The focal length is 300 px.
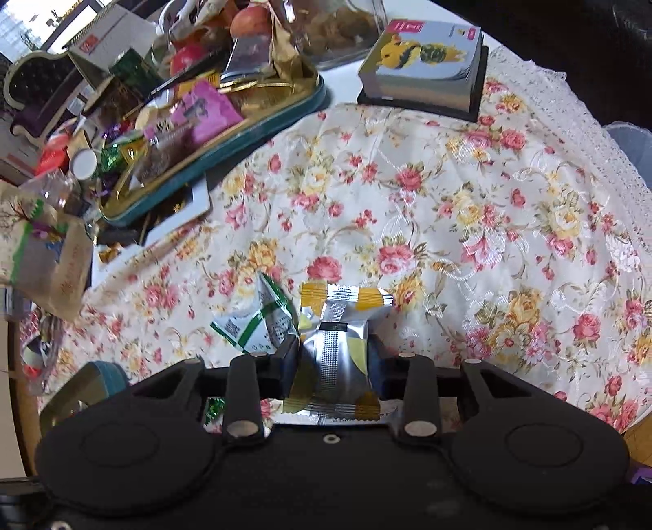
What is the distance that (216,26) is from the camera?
0.412 metres

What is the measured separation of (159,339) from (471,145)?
0.348m

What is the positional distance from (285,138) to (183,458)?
27.0cm

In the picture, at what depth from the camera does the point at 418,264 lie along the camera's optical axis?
0.211m

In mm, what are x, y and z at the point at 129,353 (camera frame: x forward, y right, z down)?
(277, -230, 96)

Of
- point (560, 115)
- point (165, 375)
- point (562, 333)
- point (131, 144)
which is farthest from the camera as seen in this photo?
point (131, 144)

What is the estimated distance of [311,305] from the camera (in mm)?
147

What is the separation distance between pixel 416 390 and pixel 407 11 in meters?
0.504

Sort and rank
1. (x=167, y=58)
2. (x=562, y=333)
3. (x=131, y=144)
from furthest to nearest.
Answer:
(x=167, y=58) → (x=131, y=144) → (x=562, y=333)

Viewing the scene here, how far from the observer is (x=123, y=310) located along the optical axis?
0.978 feet

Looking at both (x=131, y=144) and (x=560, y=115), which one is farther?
(x=131, y=144)

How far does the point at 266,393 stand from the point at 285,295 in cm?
14.4

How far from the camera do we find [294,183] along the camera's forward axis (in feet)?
0.874

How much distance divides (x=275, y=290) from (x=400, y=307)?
0.094m

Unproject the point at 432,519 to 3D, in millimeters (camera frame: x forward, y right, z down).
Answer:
(33, 15, 39)

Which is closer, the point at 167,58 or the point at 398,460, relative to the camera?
the point at 398,460

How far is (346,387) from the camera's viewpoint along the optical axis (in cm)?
12.9

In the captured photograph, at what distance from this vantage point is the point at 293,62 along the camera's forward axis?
262mm

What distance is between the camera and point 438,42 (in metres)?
0.238

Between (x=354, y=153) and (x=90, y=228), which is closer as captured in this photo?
(x=354, y=153)

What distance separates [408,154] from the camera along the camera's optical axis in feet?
0.806

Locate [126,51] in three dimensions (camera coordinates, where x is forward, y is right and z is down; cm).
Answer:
(30.1, -32.6, -34.1)

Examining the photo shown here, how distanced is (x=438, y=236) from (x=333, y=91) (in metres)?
0.211
